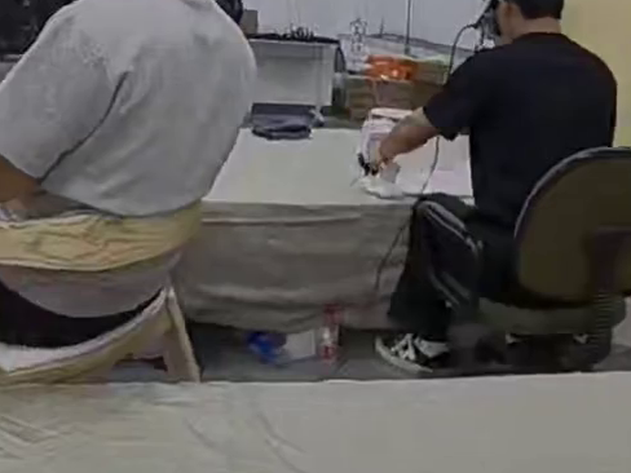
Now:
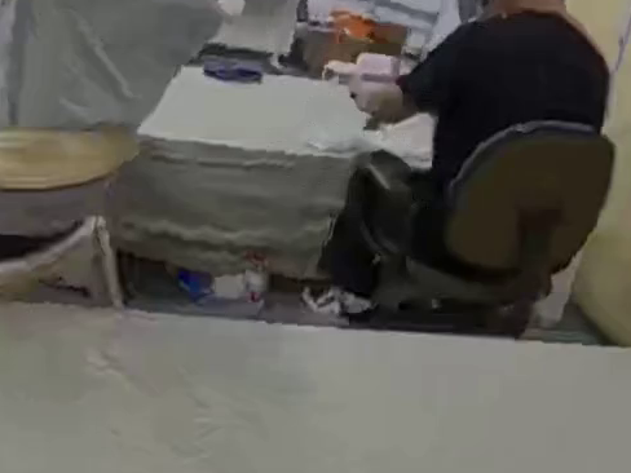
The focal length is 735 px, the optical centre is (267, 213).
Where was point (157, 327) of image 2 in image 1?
[230, 393]
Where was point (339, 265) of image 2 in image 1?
[409, 312]
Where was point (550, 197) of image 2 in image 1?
[616, 220]
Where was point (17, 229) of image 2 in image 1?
[89, 310]
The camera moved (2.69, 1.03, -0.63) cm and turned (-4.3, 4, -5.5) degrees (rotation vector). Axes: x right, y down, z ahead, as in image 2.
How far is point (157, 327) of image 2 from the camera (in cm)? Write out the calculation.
Same point in image 1: (230, 393)
Lens distortion: small
With the camera's turn undone = (230, 393) rotated by (4.3, -4, 5.5) degrees = (165, 330)
Parallax in x = 165 − 157 = 8 px, too small to triangulate
Estimated depth ≈ 104.6 cm
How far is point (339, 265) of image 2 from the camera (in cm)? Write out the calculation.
Same point in image 1: (409, 312)
Lens distortion: small
With the camera's turn undone = (409, 312) rotated by (4.3, -4, 5.5) degrees = (348, 266)
Parallax in x = 348 − 339 = 9 px, too small to triangulate
Estimated depth ≈ 211.1 cm
